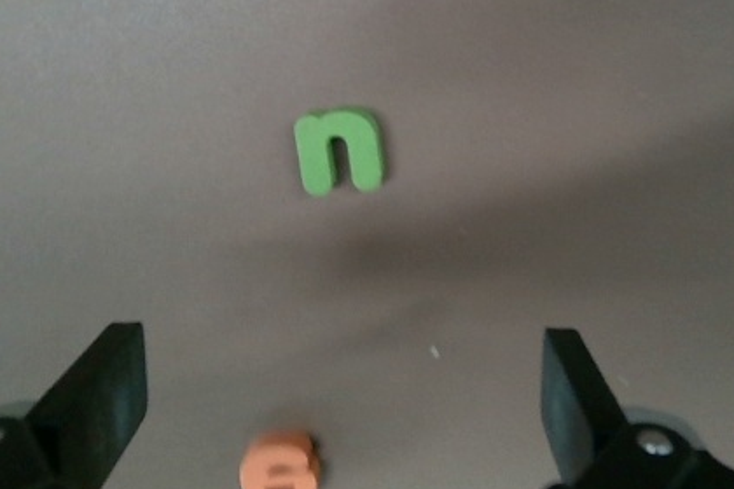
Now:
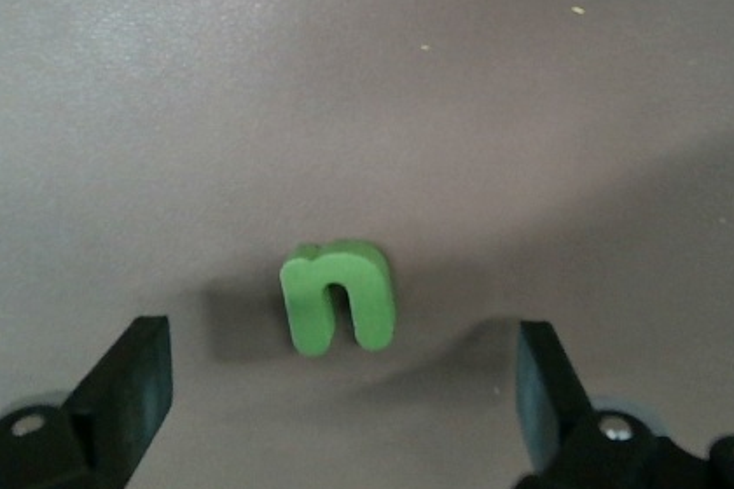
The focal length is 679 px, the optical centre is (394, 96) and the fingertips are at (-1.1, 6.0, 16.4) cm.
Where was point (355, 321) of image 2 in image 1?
[351, 167]
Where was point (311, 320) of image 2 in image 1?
[318, 167]
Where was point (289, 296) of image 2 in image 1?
[300, 146]
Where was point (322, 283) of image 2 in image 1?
[327, 136]
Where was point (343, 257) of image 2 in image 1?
[344, 115]
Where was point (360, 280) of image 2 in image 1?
[357, 134]
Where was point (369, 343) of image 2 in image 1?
[362, 184]
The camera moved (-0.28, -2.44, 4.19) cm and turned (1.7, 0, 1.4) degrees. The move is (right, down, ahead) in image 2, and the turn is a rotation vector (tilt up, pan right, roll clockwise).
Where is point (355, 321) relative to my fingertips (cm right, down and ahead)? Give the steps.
In image 1: (351, 167)
Lens distortion: small
Corrected for the turn = (351, 167) rotated by (-1.7, 0, -1.4) degrees = (353, 188)
Parallax in y = 188 − 321 = -133 px
Pixels from centre = 188 − 96 = 92 px
Depth = (focal length × move down − pixels from centre × move ahead) ÷ parallax = (679 × (-2.44) − 92 × 4.19) ÷ (-133) = (-1656.76 − 385.48) ÷ (-133) = -2042.24 ÷ (-133) = 15.4 cm
Right of the camera = (x − centre x) × depth ÷ focal length = (355 − 394) × 15.4 ÷ 679 = -0.9 cm
Down from the camera = (y − centre y) × depth ÷ focal length = (321 − 96) × 15.4 ÷ 679 = 5.1 cm
From the fingertips = (right, down, depth) − fingertips = (-0.9, 5.1, 15.4) − (-1.1, 6.0, 16.4) = (0.2, -0.9, -1.0) cm
Between the fingers? yes
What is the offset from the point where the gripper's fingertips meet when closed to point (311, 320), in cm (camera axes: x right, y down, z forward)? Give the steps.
In image 1: (318, 167)
Lens distortion: small
Corrected for the turn = (318, 167) rotated by (-1.7, 0, -1.4) degrees = (320, 189)
Parallax in y = 189 − 320 = -131 px
Pixels from centre = 189 − 96 = 93 px
Depth = (focal length × move down − pixels from centre × move ahead) ÷ parallax = (679 × (-2.44) − 93 × 4.19) ÷ (-131) = (-1656.76 − 389.67) ÷ (-131) = -2046.43 ÷ (-131) = 15.6 cm
Right of the camera = (x − centre x) × depth ÷ focal length = (311 − 394) × 15.6 ÷ 679 = -1.9 cm
Down from the camera = (y − centre y) × depth ÷ focal length = (320 − 96) × 15.6 ÷ 679 = 5.1 cm
From the fingertips = (right, down, depth) − fingertips = (-1.9, 5.1, 15.6) − (-1.1, 6.0, 16.4) = (-0.8, -0.9, -0.8) cm
Between the fingers? yes
